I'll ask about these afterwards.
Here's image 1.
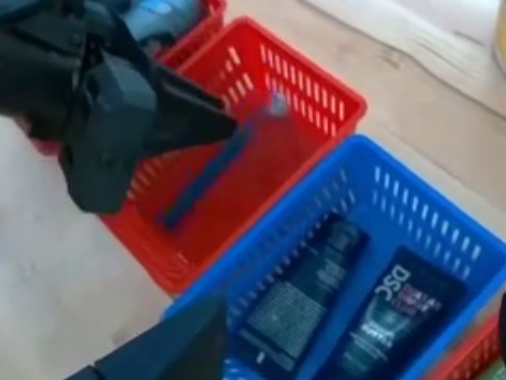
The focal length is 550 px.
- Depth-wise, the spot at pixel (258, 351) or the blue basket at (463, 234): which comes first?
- the blue basket at (463, 234)
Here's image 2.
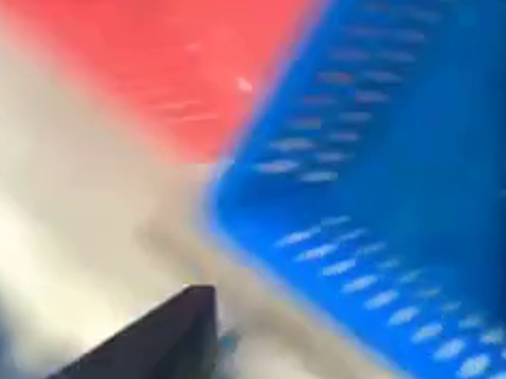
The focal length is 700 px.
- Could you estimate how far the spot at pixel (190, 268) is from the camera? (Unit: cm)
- around 24.6cm
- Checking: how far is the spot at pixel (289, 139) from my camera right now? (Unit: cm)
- around 18.7cm
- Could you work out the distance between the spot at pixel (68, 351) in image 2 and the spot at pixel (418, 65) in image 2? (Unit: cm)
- around 16.4cm
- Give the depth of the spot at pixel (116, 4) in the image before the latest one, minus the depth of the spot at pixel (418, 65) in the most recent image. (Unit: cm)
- 13.3cm
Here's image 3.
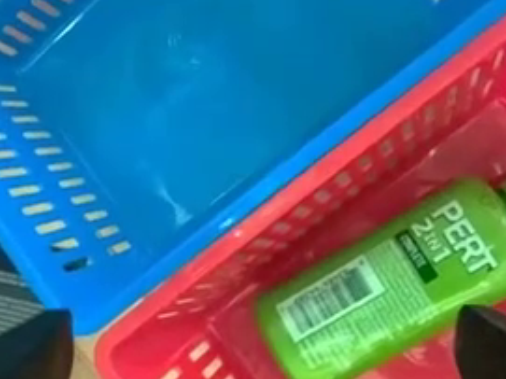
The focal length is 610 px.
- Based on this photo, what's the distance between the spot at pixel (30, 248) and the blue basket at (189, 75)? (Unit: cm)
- around 8.2cm
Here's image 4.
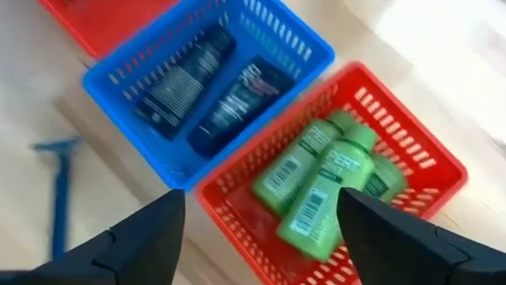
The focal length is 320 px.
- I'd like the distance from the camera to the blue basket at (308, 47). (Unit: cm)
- around 24.6cm
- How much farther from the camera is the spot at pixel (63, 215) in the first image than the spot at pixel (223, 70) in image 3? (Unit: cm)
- 18.8cm
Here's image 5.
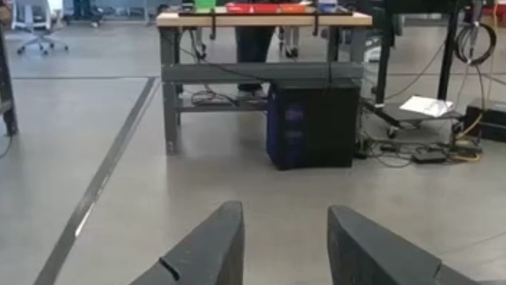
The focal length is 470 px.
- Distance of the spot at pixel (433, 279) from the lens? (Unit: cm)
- around 6.9cm
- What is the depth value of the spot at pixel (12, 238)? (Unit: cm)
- around 168.0cm
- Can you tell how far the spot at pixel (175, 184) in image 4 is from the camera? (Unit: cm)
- around 20.2cm
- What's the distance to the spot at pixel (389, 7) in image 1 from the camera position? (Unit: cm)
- around 40.9cm
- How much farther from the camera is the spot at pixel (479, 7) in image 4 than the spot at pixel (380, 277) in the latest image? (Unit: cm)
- 24.6cm
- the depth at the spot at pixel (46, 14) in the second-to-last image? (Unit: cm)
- around 29.6cm
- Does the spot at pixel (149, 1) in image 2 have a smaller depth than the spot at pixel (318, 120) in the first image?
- yes
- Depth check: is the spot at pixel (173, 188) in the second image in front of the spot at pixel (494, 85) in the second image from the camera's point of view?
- no
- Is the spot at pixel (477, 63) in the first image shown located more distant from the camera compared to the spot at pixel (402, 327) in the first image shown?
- yes
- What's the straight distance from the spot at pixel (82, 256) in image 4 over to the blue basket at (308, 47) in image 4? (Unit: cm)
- around 22.2cm
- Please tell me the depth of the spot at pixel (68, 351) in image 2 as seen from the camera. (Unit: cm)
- around 26.7cm
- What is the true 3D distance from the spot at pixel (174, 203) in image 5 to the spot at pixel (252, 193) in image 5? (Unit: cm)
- around 34.0cm
